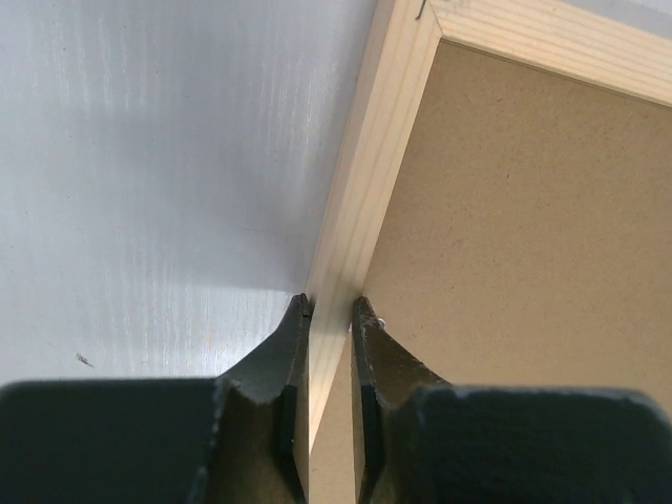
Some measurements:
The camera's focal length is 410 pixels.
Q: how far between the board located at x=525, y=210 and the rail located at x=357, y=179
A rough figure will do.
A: 70 mm
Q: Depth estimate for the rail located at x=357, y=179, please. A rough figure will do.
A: 129 mm
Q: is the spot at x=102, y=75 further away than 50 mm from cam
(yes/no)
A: yes
